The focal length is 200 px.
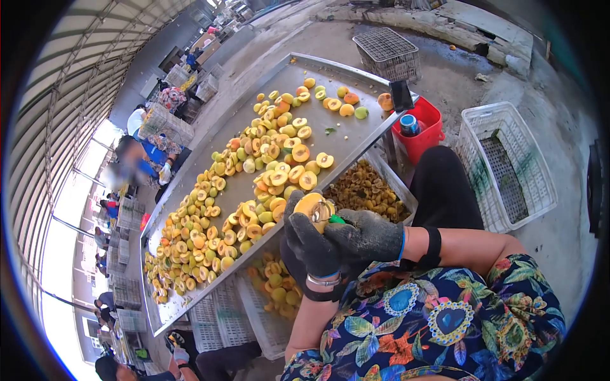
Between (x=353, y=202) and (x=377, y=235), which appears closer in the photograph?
(x=377, y=235)

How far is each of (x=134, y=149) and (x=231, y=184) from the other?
1.502m

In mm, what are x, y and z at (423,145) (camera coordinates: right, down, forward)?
(571, -209, 815)

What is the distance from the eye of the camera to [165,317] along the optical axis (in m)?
0.902

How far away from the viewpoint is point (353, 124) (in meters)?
0.786

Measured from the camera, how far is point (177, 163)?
139.8 centimetres

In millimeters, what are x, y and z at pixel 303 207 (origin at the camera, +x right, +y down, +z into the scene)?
(-4, 29, 309)

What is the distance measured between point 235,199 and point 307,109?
1.943 feet

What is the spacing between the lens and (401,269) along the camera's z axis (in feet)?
1.010

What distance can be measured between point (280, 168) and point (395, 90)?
58.3 cm

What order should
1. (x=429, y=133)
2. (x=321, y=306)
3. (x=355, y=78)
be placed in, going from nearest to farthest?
(x=321, y=306), (x=429, y=133), (x=355, y=78)

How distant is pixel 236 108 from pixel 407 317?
59.03 inches

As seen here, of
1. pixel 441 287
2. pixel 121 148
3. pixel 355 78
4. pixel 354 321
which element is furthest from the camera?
pixel 121 148

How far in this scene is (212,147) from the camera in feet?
4.144

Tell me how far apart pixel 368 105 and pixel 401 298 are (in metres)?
0.802

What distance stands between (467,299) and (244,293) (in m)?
0.934

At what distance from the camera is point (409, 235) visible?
0.887 ft

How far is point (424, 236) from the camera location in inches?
10.18

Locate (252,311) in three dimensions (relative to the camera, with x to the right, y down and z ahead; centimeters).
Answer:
(-24.9, 56.7, 75.9)

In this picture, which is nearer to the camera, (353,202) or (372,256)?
(372,256)

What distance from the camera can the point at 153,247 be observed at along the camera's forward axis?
1.266m

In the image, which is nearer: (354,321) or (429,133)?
(354,321)

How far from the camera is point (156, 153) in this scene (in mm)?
1334
